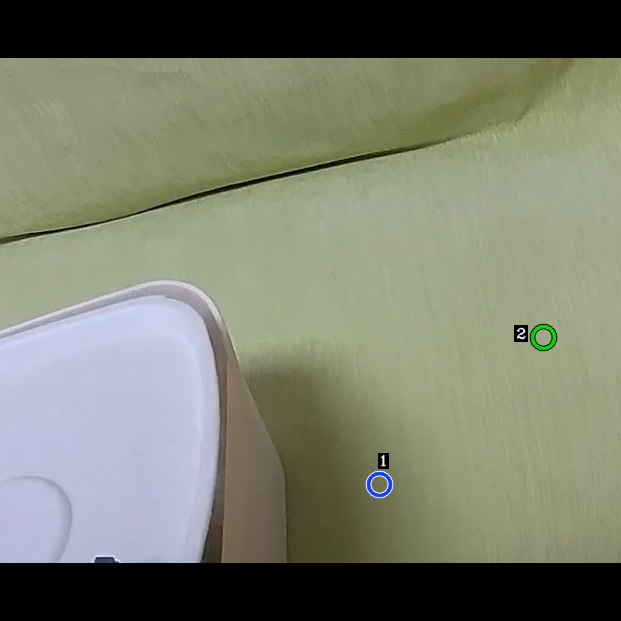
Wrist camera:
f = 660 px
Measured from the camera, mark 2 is 37 centimeters away.
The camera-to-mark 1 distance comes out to 33 centimeters.
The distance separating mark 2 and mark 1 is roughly 13 centimeters.
